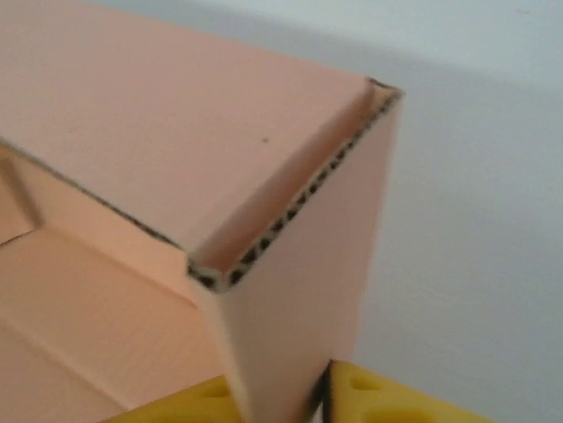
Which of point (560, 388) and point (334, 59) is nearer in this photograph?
point (560, 388)

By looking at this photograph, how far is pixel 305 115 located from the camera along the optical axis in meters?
0.068

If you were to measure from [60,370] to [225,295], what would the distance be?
129 mm

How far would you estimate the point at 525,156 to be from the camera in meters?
0.153

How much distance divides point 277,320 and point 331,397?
0.022 m

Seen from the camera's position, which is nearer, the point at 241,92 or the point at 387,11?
the point at 241,92

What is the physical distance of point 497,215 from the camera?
0.149 m

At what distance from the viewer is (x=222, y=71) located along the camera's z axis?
7.8 centimetres

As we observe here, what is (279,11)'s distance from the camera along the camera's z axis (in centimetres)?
19.3

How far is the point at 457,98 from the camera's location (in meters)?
0.165

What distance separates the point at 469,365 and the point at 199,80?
121 mm

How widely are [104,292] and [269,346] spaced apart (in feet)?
0.393

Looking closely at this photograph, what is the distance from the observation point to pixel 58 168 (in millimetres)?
62

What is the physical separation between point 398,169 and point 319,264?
0.328ft

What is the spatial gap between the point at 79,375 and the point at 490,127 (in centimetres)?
17.2

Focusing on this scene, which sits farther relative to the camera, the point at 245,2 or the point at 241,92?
the point at 245,2

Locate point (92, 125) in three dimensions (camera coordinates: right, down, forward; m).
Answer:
(-0.030, -0.013, 0.067)

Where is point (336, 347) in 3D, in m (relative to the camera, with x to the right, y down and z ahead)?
(0.013, 0.031, 0.096)

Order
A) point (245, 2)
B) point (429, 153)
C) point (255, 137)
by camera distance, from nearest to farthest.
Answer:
point (255, 137)
point (429, 153)
point (245, 2)

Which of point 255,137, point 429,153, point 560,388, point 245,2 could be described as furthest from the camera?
point 245,2

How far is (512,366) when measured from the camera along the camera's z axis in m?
0.134

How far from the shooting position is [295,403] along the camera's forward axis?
8.1 centimetres

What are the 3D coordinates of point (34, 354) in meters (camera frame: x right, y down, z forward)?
(-0.089, 0.052, 0.152)
